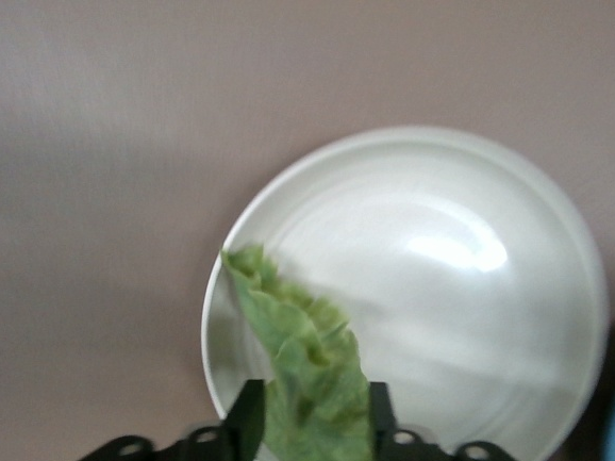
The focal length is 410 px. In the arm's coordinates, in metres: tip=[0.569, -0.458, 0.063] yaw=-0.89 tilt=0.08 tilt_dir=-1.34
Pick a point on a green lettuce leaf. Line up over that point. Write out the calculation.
Green lettuce leaf: at (318, 391)
Going straight down, the gripper lands at: (315, 411)
Error right in the image ≈ 0.002 m
Error up in the image ≈ 0.009 m
Image right, in the arm's axes = (cos(yaw), sin(yaw)) = (cos(-0.89), sin(-0.89)) = (0.629, -0.777)
Image up, in the arm's axes = (-sin(yaw), cos(yaw)) = (0.777, 0.629)
Move = error right × image right + error up × image up = 0.002 × (0.629, -0.777) + 0.009 × (0.777, 0.629) = (0.008, 0.004) m
Goal = tip + move = (0.569, -0.458) + (0.008, 0.004) = (0.577, -0.454) m
Distance to move = √(0.008² + 0.004²) = 0.009 m
Lined up before the move (within 0.02 m)? 0.009 < 0.02, so yes
